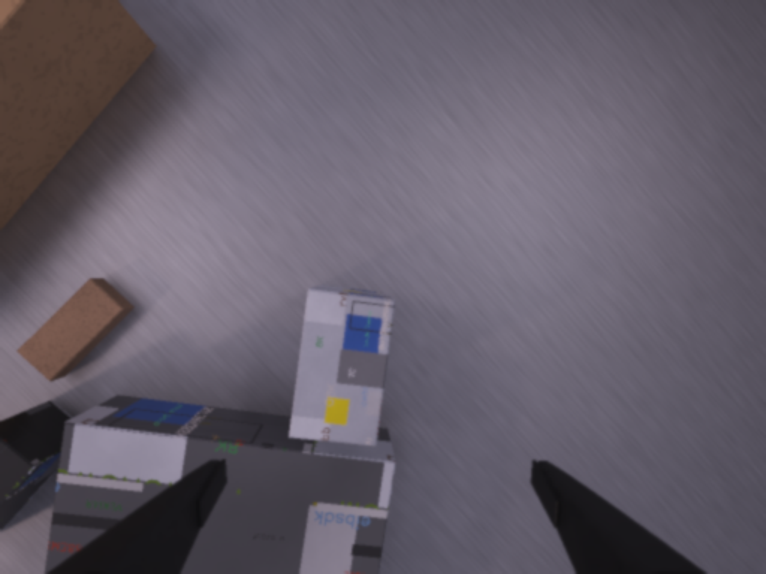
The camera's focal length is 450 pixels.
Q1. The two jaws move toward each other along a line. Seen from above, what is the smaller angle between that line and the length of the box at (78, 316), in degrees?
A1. 46

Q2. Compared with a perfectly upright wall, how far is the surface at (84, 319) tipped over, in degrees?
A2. 90

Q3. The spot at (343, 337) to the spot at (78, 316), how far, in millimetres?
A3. 163

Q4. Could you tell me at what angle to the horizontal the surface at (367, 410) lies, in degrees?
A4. 0

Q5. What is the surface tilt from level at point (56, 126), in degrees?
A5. 90

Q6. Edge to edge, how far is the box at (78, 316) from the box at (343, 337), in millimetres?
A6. 106

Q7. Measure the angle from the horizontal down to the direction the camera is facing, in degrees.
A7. 86

